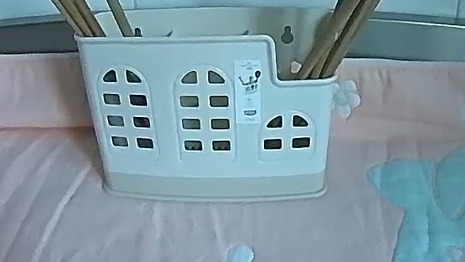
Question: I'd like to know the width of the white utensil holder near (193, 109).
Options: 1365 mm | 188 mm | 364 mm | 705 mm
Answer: 188 mm

